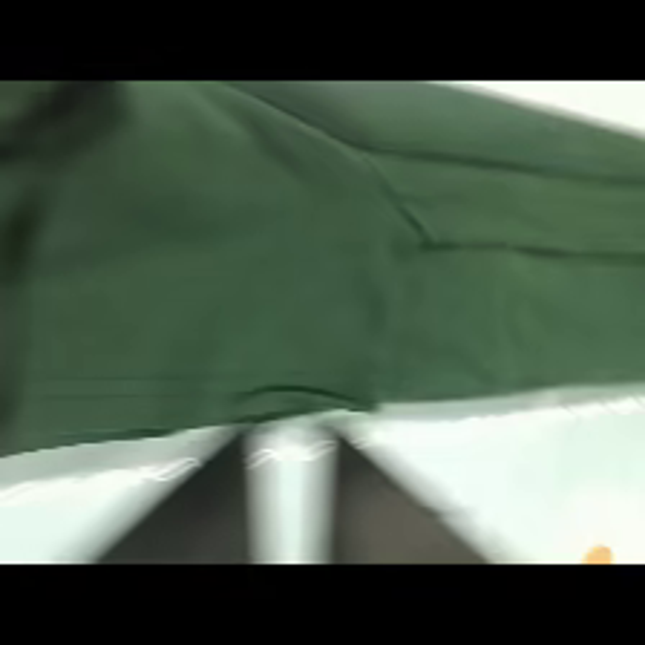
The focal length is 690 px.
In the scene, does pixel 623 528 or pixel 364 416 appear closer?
pixel 364 416

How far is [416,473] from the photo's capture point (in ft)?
1.244

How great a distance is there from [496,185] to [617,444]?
0.203 metres

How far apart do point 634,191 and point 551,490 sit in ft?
0.667

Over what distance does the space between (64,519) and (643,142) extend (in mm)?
415

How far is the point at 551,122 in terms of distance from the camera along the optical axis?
1.343 ft

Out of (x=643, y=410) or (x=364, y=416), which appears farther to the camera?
(x=643, y=410)

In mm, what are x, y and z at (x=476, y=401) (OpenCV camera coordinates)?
(101, 39, 397)

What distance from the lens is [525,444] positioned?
421mm

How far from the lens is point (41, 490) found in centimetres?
27.9

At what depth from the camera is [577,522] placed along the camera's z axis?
0.450m

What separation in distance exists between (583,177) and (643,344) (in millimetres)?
122

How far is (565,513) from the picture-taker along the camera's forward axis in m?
0.444

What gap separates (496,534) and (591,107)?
266mm

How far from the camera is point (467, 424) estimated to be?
1.299ft

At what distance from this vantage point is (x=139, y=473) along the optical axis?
0.981 ft

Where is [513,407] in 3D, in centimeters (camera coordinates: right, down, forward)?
(12.8, 4.4, 41.4)

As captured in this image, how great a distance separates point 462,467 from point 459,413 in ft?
0.105

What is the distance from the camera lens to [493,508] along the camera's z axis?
1.348ft

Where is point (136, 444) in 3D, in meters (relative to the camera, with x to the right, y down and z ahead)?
(-0.070, 0.048, 0.297)
